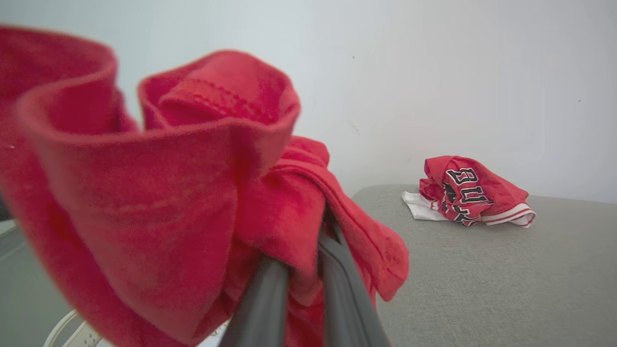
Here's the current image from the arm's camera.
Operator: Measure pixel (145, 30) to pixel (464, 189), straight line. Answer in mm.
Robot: 784
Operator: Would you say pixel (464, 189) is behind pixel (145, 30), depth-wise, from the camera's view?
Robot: No.
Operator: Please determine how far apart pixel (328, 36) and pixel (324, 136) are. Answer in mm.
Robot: 233
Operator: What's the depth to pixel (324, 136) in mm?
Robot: 664
